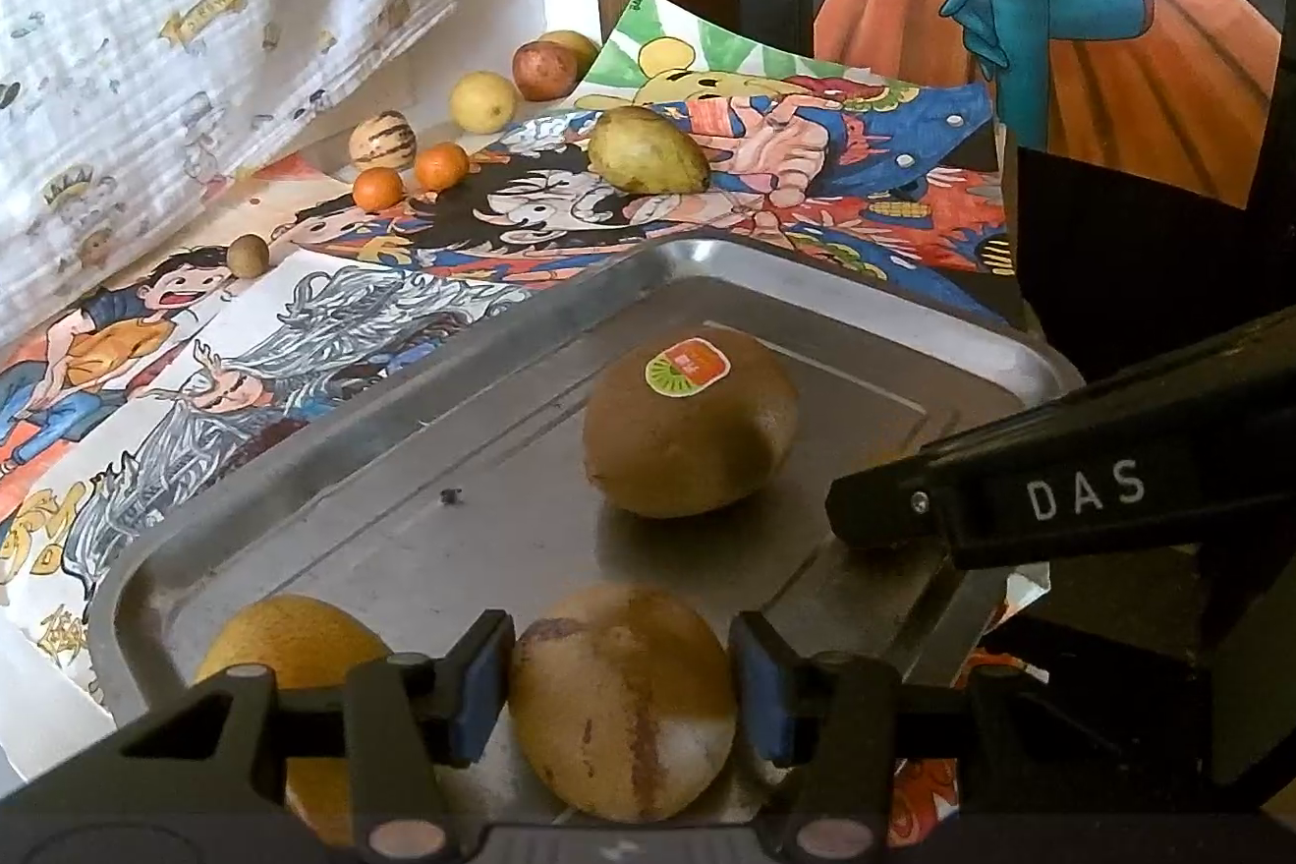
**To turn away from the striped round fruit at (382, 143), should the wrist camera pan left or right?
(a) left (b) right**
b

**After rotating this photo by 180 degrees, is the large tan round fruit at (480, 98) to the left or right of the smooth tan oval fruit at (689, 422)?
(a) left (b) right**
b

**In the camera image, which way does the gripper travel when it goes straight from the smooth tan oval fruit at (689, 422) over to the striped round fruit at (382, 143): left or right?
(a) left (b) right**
a

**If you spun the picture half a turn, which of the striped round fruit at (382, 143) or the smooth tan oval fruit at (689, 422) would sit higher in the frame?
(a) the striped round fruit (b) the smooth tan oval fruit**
b

